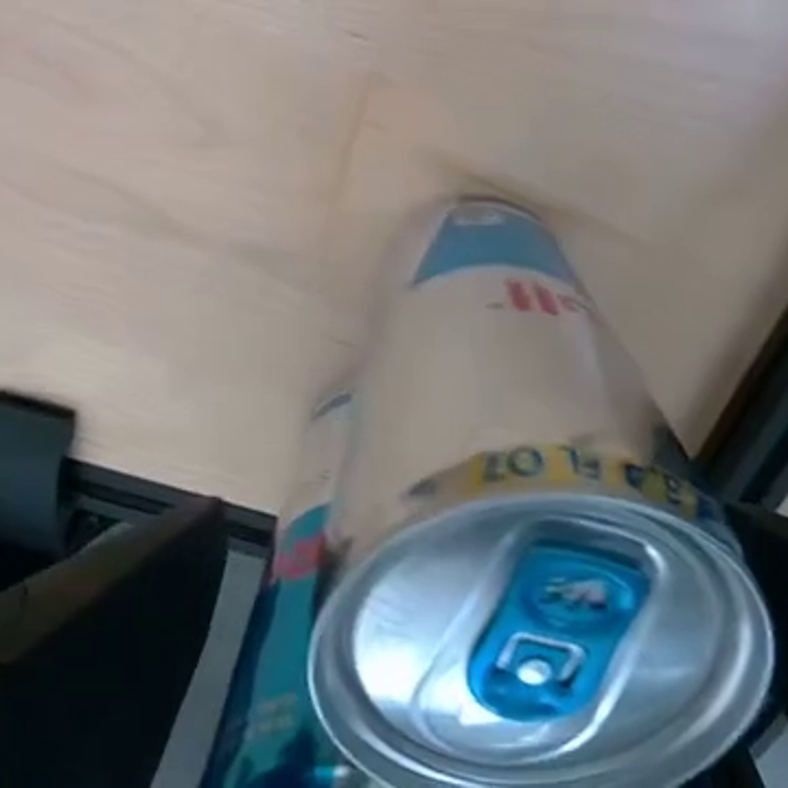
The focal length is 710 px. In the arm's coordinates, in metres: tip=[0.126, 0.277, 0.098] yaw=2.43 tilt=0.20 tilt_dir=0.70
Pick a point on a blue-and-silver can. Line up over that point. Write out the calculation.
Blue-and-silver can: at (543, 655)
Going straight down, the gripper lands at: (474, 518)
Offset right in the picture ≈ 0.006 m
Offset up in the picture ≈ 0.005 m (measured parallel to the ground, though from here the point appears below the landing spot)
Picture right, in the arm's axes = (cos(yaw), sin(yaw)) = (cos(2.43), sin(2.43)) = (-0.757, 0.653)
Picture up, in the arm's axes = (-sin(yaw), cos(yaw)) = (-0.653, -0.757)
Move = offset right × picture right + offset up × picture up = 0.006 × (-0.757, 0.653) + 0.005 × (-0.653, -0.757) = (-0.008, 0.000) m
Goal = tip + move = (0.126, 0.277) + (-0.008, 0.000) = (0.118, 0.277) m
Distance to move = √((-0.008)² + 0.000²) = 0.008 m
Lined up before moving (within 0.02 m)? 0.008 < 0.02, so yes
